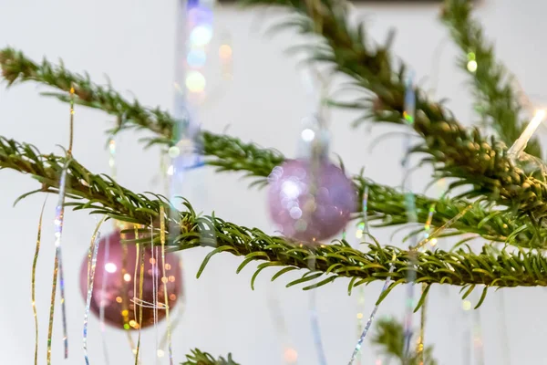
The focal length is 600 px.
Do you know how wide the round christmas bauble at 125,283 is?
2.2 inches
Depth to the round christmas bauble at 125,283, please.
12.6 inches
